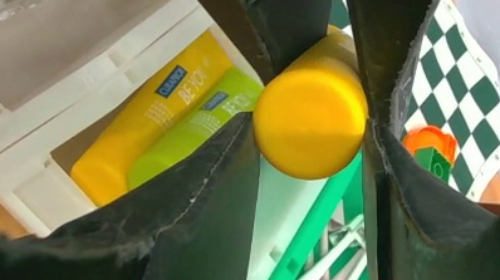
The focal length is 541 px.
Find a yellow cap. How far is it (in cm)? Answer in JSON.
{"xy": [311, 121], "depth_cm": 13.2}
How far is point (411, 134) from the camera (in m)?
0.511
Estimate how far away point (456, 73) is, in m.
0.622
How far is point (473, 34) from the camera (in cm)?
68.5
